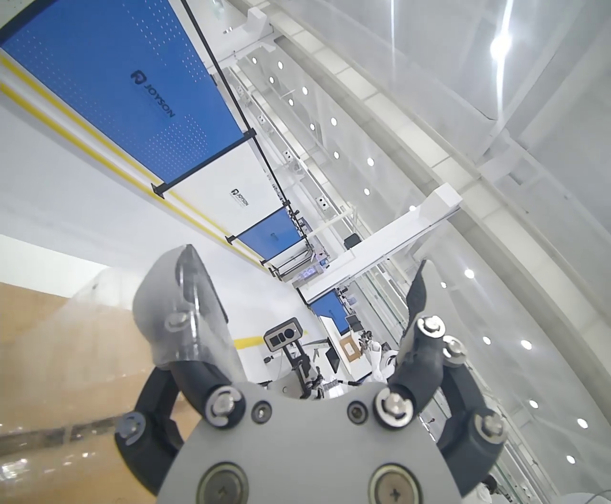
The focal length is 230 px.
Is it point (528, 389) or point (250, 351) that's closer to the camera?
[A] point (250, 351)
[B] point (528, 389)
A
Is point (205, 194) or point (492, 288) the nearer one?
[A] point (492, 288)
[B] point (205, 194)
B
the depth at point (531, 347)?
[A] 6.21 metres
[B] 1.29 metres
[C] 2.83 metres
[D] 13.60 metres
A
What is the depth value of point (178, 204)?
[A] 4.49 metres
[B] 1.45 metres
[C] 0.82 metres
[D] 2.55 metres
D
